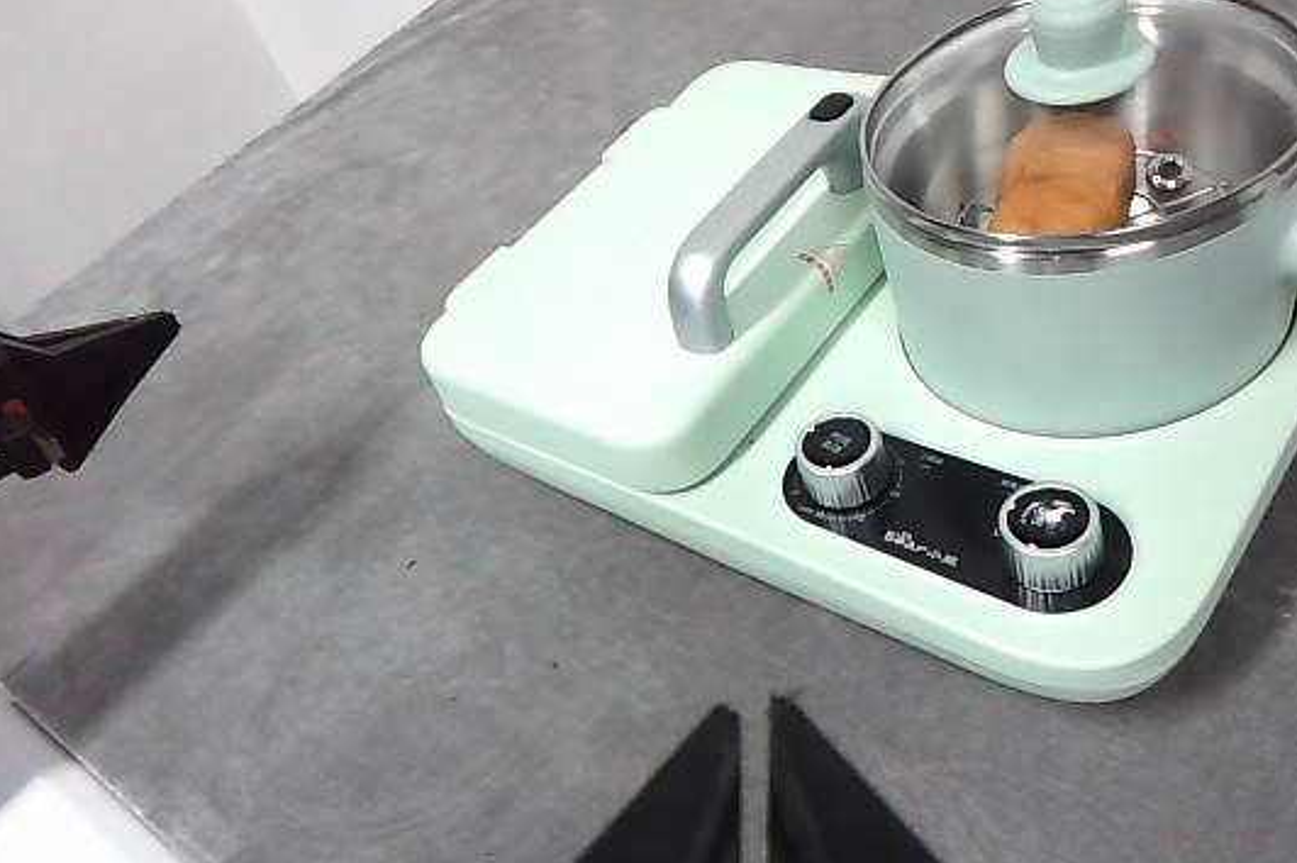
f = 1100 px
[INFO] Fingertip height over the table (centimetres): 26.1
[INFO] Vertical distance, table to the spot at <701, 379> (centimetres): 8.7
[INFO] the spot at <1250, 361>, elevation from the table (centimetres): 6.7
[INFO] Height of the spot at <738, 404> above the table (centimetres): 7.4
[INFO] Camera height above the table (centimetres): 37.0
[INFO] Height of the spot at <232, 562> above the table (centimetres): 0.0
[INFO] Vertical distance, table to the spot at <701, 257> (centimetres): 12.2
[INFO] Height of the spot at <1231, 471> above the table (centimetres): 5.5
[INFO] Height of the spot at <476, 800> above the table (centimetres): 0.0
